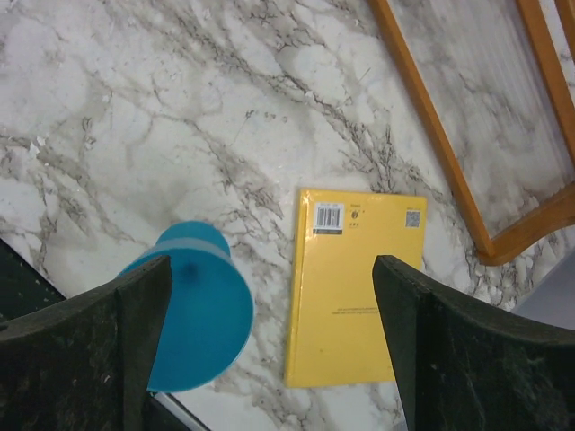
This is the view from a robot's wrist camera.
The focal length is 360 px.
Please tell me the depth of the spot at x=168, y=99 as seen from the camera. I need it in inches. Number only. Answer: 13
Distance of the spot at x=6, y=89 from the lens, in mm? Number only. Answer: 301
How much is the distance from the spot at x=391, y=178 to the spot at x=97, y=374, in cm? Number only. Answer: 36
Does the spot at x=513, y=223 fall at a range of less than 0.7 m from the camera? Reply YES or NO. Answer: YES
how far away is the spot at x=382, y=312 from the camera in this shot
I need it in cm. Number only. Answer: 14
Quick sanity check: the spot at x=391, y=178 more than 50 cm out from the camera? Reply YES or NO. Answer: NO
